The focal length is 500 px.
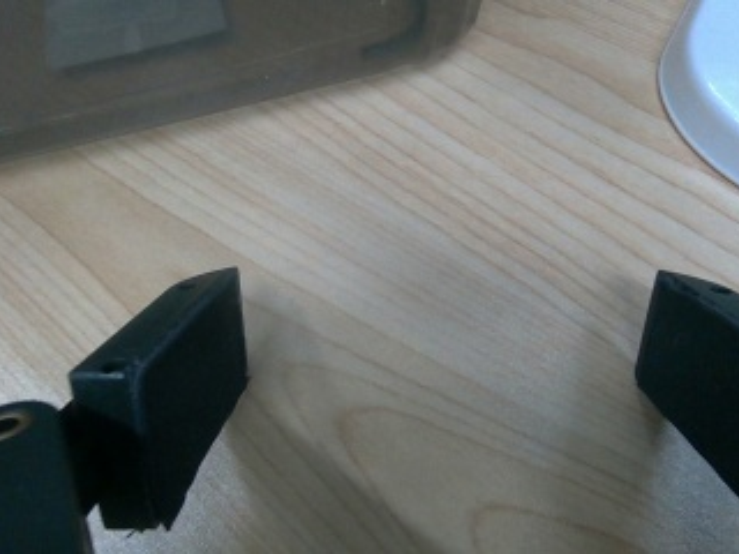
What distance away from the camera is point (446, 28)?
0.491 feet

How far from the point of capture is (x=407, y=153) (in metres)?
0.128

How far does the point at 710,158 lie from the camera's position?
12.1cm

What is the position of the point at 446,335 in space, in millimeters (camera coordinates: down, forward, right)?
(12, 104, 16)

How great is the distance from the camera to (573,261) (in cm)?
11.1

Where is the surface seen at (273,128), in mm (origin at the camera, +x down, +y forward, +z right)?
(-39, 134, -25)

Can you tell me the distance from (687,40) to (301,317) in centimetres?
12.3

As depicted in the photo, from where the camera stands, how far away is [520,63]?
5.57 inches

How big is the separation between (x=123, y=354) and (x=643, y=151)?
0.410 feet

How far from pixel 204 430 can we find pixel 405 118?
93mm

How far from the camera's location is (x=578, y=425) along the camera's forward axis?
0.095 m

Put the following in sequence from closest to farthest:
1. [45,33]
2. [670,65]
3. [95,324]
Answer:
[95,324]
[670,65]
[45,33]

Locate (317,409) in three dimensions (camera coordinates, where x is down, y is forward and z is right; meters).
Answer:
(0.026, 0.099, -0.010)

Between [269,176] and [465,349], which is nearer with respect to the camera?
[465,349]

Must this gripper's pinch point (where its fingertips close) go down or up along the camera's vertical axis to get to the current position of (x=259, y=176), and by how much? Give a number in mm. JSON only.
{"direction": "up", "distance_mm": 31}

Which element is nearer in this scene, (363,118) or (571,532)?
(571,532)

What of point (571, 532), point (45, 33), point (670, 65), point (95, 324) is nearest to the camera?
point (571, 532)

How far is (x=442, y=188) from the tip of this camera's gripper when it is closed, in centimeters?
3.0

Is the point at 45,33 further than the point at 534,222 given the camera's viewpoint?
Yes

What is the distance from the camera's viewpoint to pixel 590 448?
9.2cm

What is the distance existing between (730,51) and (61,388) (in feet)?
0.574

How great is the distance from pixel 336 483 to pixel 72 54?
14.3 cm

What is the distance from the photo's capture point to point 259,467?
0.094 m

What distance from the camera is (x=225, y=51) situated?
0.486 feet

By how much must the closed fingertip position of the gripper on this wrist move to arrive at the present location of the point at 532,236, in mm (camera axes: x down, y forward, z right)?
(-16, 3, 24)

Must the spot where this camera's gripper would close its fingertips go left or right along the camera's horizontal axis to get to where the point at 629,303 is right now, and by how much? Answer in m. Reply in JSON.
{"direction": "right", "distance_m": 0.042}

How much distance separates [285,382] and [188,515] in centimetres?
2.9
